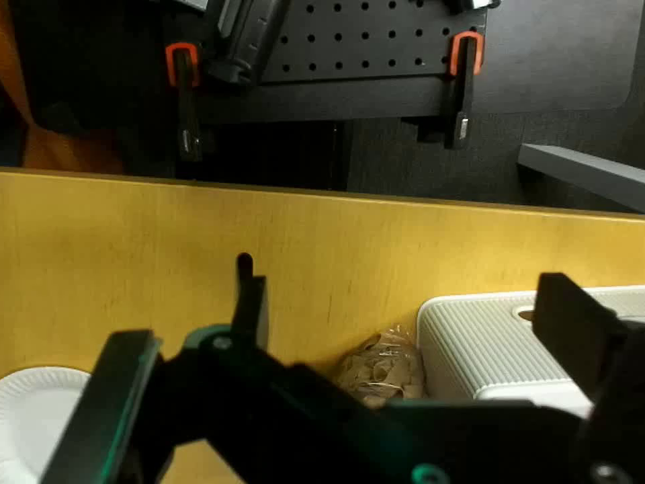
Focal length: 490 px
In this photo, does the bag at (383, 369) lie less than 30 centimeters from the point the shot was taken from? Nope
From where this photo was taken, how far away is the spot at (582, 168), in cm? Roughly 108.6 centimeters
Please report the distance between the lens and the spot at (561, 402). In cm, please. Roughly 43.3 centimeters
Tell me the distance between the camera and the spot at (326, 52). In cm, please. Roughly 47.1 centimeters
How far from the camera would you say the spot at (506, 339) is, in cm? Roughly 49.6 centimeters
